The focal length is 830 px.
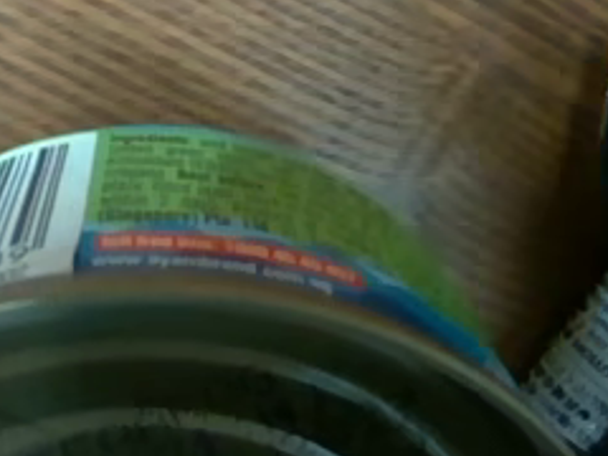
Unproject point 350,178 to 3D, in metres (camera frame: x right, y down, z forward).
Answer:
(0.005, -0.006, 0.103)

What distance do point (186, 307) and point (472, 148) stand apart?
57 mm

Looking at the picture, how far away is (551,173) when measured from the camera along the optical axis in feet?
0.365

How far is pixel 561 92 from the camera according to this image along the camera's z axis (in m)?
0.108

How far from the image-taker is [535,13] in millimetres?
103

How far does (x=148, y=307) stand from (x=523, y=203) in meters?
0.066

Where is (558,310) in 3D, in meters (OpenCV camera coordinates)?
(0.033, 0.011, 0.119)

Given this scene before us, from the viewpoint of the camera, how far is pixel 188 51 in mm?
91

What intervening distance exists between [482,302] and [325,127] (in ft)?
0.109

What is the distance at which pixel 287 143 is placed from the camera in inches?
3.89

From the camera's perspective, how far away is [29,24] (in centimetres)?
8.4

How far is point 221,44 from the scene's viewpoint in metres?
0.092

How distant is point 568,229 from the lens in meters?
0.115

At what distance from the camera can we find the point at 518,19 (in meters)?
0.102

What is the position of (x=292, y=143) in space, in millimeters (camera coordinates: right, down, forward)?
(-2, -10, 99)

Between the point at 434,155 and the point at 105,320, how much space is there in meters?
0.058
